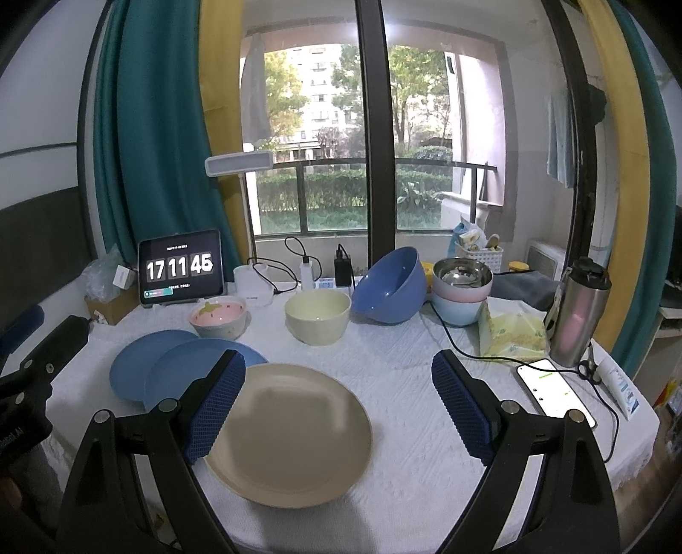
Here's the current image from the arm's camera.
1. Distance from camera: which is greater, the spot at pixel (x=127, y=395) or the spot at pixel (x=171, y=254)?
spot at pixel (x=171, y=254)
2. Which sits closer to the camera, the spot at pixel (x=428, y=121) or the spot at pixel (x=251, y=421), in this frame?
spot at pixel (x=251, y=421)
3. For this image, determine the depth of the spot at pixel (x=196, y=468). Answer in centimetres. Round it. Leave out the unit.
21
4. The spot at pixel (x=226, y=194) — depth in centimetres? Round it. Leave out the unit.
58
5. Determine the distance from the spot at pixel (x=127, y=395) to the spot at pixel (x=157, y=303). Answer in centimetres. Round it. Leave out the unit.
33
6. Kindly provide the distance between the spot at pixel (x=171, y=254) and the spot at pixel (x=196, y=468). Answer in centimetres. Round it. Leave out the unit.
54
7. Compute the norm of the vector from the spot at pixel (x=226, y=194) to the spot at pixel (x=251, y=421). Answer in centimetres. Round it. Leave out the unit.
52
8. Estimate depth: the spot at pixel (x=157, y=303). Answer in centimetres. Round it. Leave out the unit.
56
